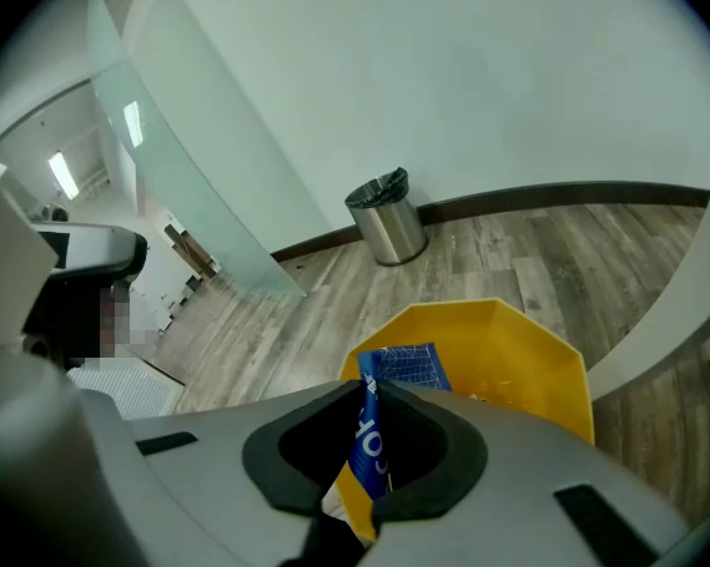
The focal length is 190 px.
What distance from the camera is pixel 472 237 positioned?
612 millimetres

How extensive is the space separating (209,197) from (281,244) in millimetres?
669

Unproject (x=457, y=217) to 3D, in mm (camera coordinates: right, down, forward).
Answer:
(432, -285, 712)

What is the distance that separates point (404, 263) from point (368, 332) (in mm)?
302

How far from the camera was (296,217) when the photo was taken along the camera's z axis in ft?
3.466

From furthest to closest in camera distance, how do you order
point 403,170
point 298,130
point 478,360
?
1. point 298,130
2. point 403,170
3. point 478,360

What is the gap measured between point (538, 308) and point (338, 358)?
0.567 metres

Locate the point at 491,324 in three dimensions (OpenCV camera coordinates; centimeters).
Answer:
(14.7, 4.5, 17.3)

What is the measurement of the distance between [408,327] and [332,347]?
17.24 inches

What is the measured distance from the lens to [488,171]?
1.781ft

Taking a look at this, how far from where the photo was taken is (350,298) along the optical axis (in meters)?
0.717

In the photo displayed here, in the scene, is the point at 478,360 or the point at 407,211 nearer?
the point at 478,360

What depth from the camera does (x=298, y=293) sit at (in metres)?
0.897

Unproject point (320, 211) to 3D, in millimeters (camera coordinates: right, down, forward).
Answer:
(-189, -385, 968)

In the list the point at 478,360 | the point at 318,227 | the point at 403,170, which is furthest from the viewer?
the point at 318,227

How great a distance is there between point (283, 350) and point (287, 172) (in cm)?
84.2

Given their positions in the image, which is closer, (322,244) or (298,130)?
(298,130)

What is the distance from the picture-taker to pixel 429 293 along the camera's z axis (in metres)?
0.547

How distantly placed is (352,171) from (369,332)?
0.669 metres

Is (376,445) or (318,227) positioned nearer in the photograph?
(376,445)

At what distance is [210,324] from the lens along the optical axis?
54.09 inches

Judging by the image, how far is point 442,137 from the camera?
0.531m

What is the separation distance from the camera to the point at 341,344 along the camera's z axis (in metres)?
0.584
